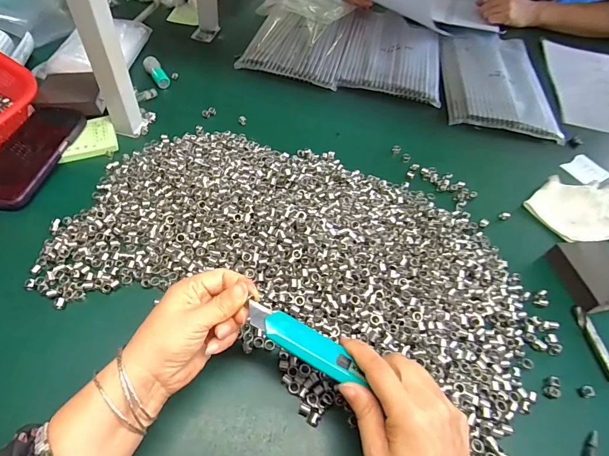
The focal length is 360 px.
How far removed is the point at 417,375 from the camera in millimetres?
275

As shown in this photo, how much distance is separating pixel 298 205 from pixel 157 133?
25.2 centimetres

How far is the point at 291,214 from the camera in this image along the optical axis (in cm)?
41.5

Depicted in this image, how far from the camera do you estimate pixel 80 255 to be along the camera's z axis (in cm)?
38.1

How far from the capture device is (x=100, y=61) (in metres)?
0.42

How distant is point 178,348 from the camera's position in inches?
10.02

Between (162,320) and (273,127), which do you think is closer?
(162,320)

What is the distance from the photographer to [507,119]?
622 mm

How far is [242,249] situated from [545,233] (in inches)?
16.22

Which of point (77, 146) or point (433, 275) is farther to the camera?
point (77, 146)

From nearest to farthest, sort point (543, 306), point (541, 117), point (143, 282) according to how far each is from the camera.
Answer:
point (143, 282) → point (543, 306) → point (541, 117)

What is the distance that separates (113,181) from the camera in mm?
449

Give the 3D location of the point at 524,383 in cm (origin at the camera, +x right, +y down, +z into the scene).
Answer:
(21.3, 15.1, 36.6)

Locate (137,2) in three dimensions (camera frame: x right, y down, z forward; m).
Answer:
(-0.371, -0.499, 0.773)

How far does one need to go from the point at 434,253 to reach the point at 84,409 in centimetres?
36.7

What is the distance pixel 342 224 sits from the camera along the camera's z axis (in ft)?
1.40

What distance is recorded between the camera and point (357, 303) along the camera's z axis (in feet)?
1.23

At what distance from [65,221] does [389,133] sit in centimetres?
48.1

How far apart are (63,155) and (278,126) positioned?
30.8cm

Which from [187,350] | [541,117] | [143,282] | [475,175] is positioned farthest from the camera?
[541,117]

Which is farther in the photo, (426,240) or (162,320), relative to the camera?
(426,240)

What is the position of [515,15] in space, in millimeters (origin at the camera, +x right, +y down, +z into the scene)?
(483, -489, 864)

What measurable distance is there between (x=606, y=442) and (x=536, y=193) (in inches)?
12.51
